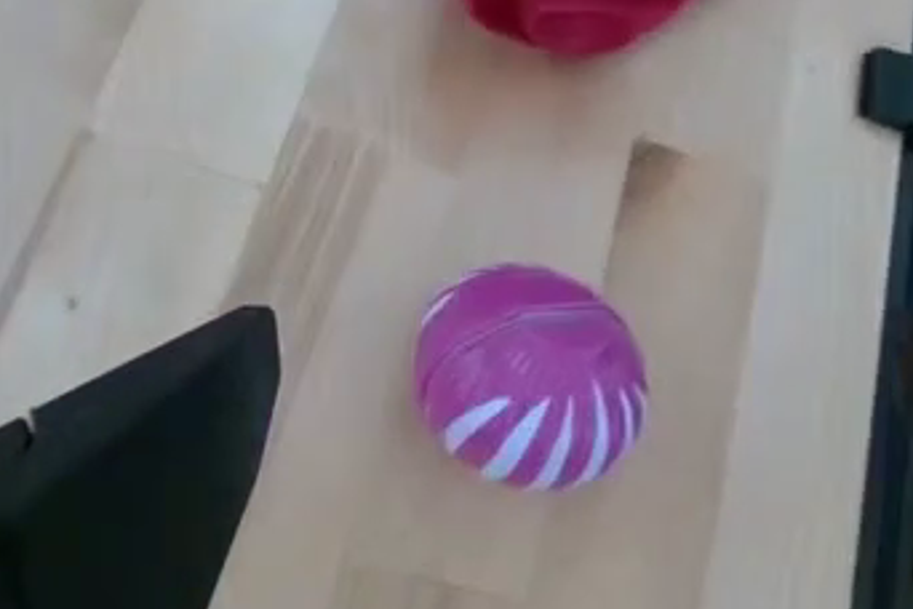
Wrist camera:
**What depth would a depth sensor at the camera report for the black frame rail at 908,249? Answer in mm. Digits only.**
275

**quick check: the black frame rail at 908,249 left or right of the tool tip**
right

